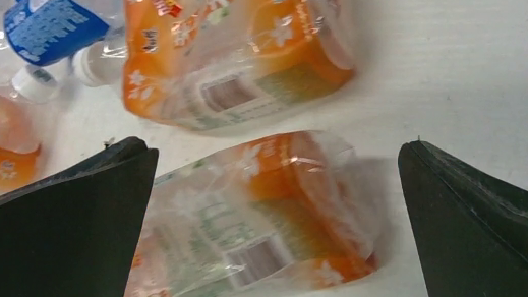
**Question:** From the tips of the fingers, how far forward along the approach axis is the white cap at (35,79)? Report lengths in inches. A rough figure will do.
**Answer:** 6 inches

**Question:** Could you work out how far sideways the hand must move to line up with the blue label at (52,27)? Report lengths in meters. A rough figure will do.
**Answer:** left 0.18 meters

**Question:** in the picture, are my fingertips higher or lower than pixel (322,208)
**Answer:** higher

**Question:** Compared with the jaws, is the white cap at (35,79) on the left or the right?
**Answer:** left

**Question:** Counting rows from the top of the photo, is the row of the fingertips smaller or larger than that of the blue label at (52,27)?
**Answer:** larger

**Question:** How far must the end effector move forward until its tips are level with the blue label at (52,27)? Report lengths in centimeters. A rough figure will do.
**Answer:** 17 centimeters

